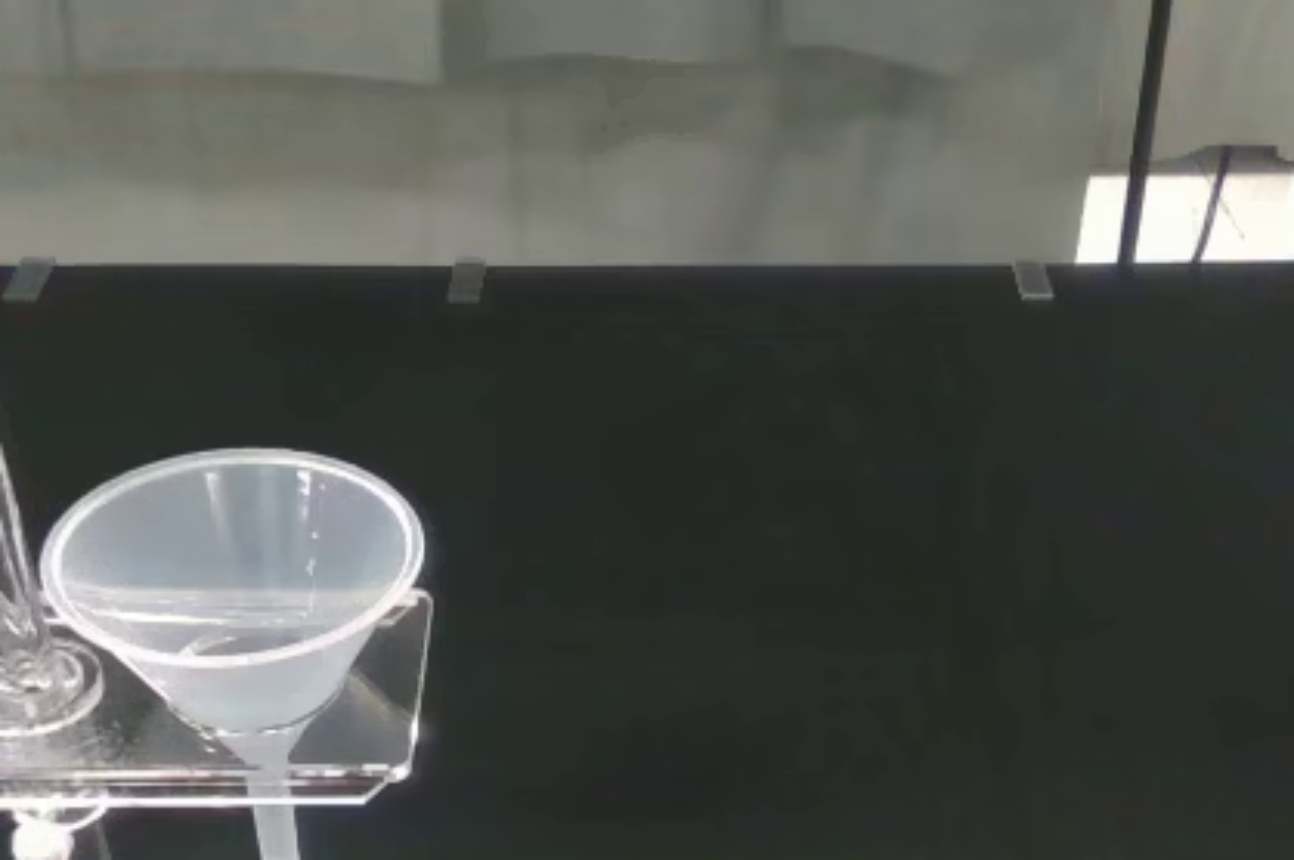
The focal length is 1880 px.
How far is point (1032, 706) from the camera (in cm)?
76.5
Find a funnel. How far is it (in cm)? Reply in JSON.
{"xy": [233, 592], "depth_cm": 49.8}
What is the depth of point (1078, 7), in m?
1.289
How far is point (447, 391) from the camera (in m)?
0.942
